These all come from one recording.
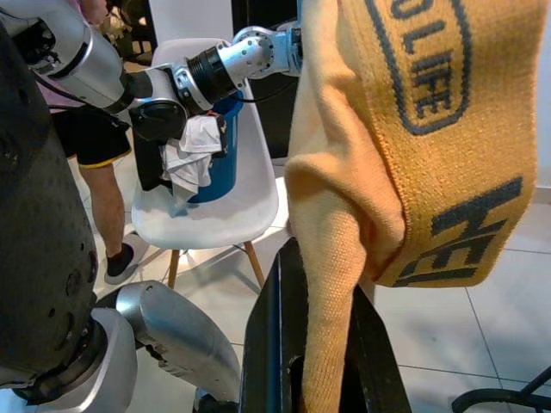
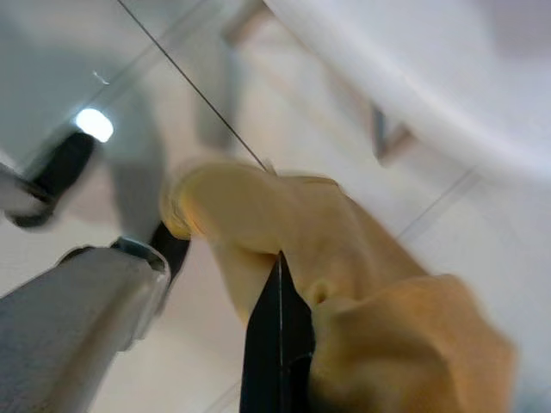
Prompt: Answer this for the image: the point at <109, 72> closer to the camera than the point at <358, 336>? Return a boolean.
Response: false

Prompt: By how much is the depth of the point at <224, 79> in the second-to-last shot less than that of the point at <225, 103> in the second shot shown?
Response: 23.2 cm

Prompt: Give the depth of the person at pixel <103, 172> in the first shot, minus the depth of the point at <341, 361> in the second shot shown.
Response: 86.8 cm

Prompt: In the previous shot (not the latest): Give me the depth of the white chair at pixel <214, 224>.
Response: 88.1 cm

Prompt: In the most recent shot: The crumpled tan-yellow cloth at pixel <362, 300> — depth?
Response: 7.5 cm

